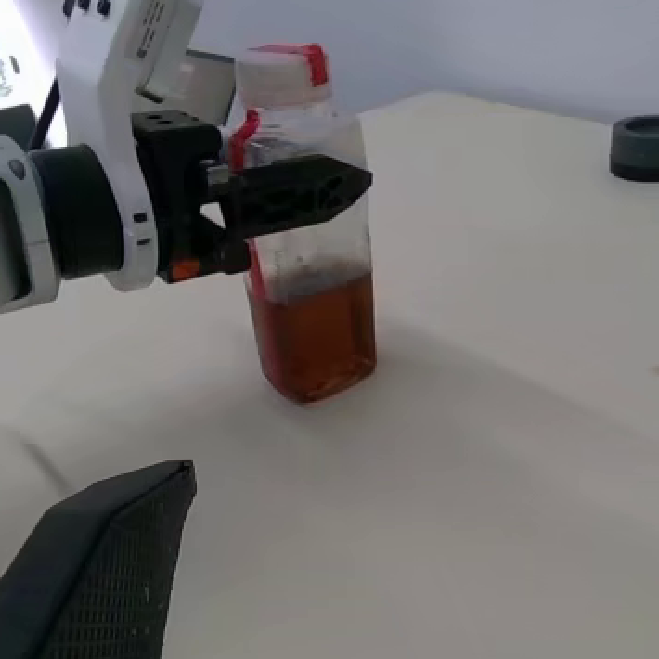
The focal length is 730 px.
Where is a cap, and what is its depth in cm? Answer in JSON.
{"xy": [275, 75], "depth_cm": 30.0}
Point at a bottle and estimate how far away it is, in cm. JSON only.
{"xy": [309, 283], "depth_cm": 34.0}
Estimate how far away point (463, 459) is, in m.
0.33
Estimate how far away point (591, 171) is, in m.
0.62
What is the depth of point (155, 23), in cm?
26.1
